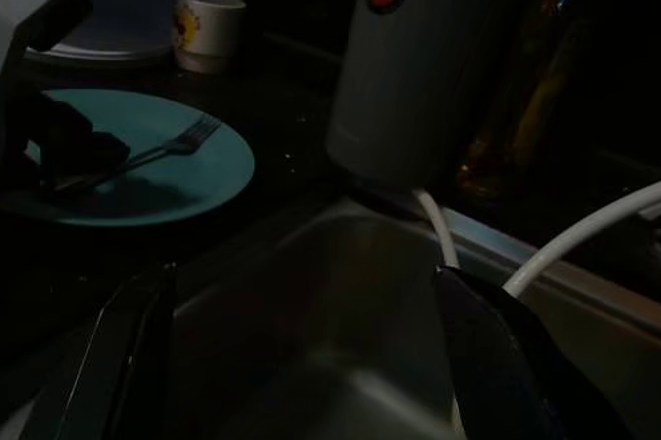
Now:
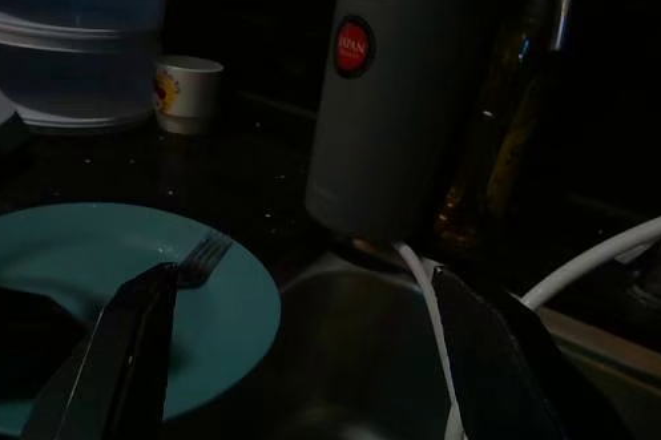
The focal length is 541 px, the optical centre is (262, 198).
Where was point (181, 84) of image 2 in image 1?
[202, 19]
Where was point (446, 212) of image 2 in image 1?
[468, 162]
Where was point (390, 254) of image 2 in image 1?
[409, 201]
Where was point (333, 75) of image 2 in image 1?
[363, 10]
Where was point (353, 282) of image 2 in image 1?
[369, 228]
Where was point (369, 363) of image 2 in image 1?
[380, 309]
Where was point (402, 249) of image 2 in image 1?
[421, 196]
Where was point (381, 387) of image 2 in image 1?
[390, 333]
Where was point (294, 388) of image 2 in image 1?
[304, 330]
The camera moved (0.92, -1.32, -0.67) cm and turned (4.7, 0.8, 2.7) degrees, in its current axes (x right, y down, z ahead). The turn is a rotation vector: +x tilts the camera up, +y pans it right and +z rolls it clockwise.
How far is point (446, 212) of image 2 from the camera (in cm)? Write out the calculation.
Match in image 1: (468, 162)
Lens distortion: small
Corrected for the turn = (468, 162) rotated by (-4.7, -0.8, -2.7) degrees = (458, 197)
Parallax in y = 197 − 212 = -15 px
Pixels from centre = 197 − 198 = -1 px
Depth = (focal length × move down − pixels from centre × move ahead) ÷ parallax = (541 × (-1.32) − (-1) × (-0.67)) ÷ (-15) = (-714.12 − 0.67) ÷ (-15) = -714.79 ÷ (-15) = 47.7 cm
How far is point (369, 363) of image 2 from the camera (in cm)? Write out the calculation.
Match in image 1: (380, 309)
Lens distortion: small
Corrected for the turn = (380, 309) rotated by (-4.7, -0.8, -2.7) degrees = (381, 350)
Parallax in y = 350 − 363 = -13 px
Pixels from centre = 350 − 198 = 152 px
Depth = (focal length × move down − pixels from centre × move ahead) ÷ parallax = (541 × (-1.32) − 152 × (-0.67)) ÷ (-13) = (-714.12 − (-101.84)) ÷ (-13) = -612.28 ÷ (-13) = 47.1 cm
